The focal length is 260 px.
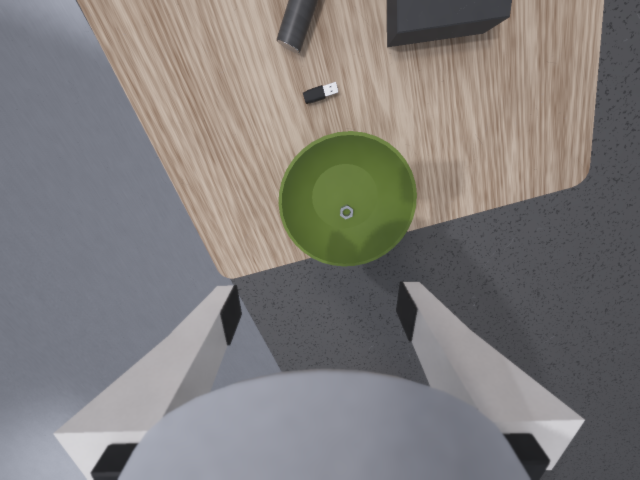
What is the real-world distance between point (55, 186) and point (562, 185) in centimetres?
136.3

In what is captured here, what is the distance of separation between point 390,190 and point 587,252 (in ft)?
0.80

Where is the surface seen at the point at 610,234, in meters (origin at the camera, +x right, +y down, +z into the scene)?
(0.319, -0.006, 0.283)

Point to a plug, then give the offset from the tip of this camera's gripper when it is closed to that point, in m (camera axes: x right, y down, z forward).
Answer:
[319, 93], offset (0.000, -0.153, 0.110)

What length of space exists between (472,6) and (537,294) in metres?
0.31

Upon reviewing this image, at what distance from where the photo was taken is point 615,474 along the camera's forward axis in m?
0.45

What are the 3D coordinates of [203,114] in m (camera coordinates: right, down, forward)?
(-0.110, -0.119, 0.244)

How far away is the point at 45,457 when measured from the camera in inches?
61.32

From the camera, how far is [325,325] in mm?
338

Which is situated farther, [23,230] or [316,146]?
[23,230]

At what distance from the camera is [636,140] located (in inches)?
9.69

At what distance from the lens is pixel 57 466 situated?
159.2 centimetres

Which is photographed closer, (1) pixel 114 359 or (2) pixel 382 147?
(2) pixel 382 147

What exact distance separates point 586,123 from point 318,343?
0.37 metres

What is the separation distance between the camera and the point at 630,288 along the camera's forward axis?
308 mm

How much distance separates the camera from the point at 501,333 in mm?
338

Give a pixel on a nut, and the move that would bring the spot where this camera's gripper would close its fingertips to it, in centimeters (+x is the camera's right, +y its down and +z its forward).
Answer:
(346, 207), offset (2.8, -5.9, 15.0)

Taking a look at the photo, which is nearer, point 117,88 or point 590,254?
point 590,254

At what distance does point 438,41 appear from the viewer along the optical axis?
219 millimetres

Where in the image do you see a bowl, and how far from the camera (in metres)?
(355, 184), 0.263 metres
